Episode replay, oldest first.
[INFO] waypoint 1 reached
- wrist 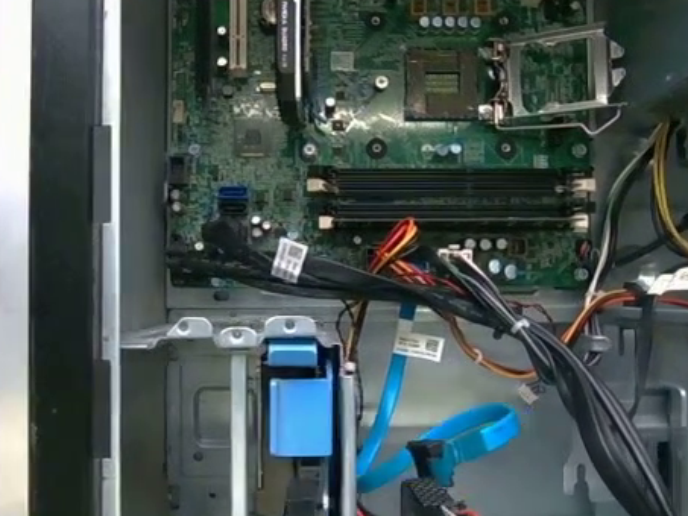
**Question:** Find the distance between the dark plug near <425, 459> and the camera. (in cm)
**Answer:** 18cm

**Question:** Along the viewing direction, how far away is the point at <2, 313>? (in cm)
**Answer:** 36cm

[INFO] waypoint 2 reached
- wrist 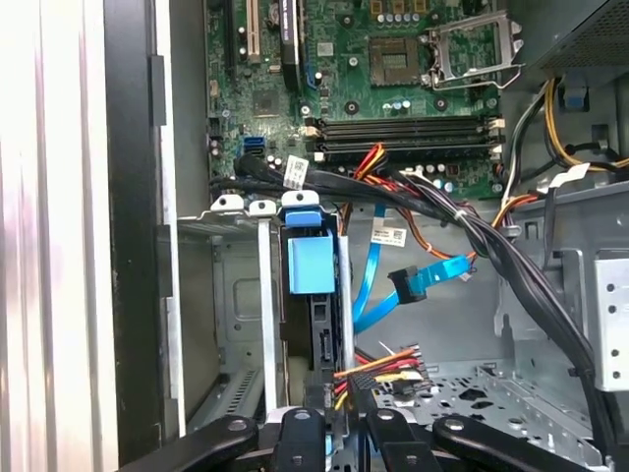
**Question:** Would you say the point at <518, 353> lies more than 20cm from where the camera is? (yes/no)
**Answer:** yes

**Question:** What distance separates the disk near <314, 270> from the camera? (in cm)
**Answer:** 18cm

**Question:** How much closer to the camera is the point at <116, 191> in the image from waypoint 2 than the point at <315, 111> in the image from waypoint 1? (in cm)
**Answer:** 18cm

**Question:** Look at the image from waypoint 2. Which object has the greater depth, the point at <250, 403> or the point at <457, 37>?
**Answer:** the point at <457, 37>

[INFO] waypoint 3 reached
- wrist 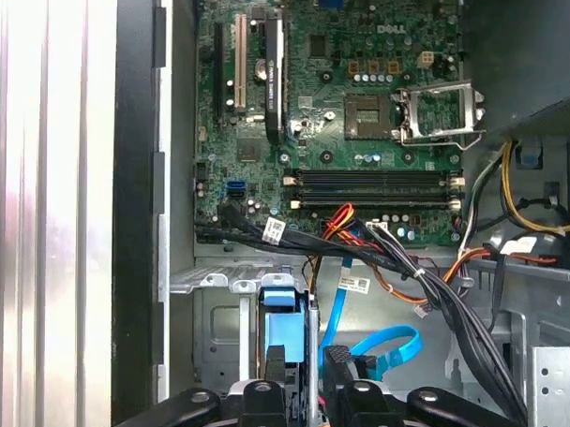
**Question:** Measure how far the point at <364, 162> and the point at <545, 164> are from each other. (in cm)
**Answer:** 18cm

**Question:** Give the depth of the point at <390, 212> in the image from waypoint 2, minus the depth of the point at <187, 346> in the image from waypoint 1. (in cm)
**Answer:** -5cm

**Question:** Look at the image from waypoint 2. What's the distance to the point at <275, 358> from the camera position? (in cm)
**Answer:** 19cm

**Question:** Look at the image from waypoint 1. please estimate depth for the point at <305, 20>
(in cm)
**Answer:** 28cm

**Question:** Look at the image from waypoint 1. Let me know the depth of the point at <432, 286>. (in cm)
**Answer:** 29cm

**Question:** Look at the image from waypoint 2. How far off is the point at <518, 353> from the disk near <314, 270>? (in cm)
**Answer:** 23cm

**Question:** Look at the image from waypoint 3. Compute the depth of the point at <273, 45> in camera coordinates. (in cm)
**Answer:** 28cm

